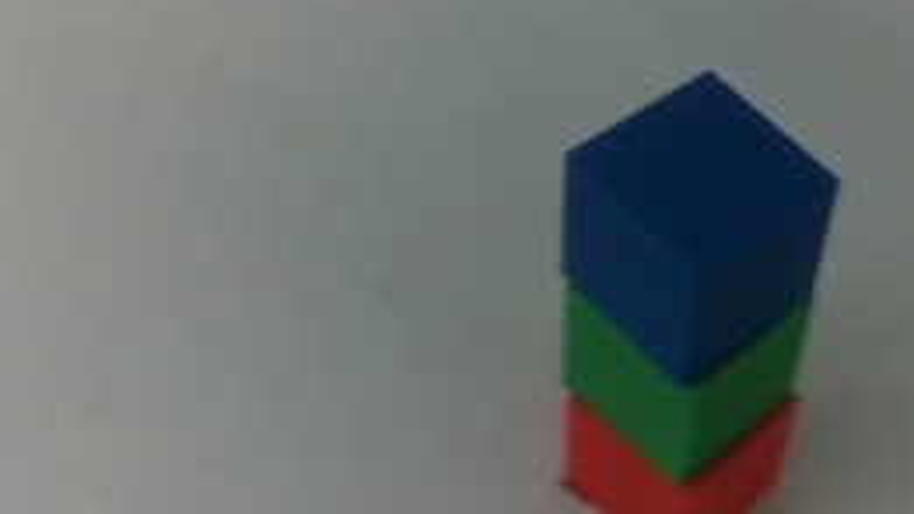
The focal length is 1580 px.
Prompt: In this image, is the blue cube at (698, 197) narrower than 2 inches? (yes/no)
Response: No

